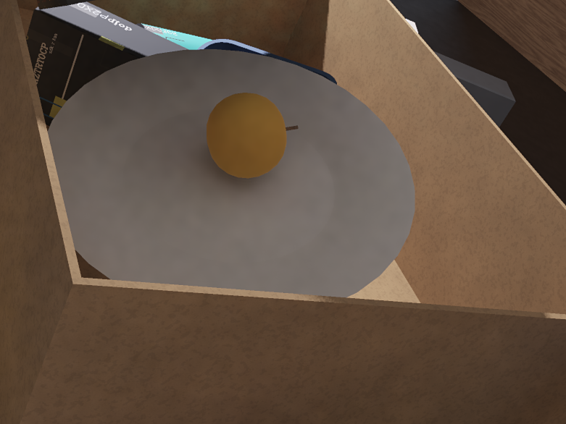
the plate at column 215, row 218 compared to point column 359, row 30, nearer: plate at column 215, row 218
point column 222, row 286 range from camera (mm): 559
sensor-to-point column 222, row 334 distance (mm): 434
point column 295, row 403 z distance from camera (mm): 495
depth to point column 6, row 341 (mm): 469
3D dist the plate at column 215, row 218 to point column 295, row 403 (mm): 162
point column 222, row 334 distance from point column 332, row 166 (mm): 253
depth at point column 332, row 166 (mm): 659
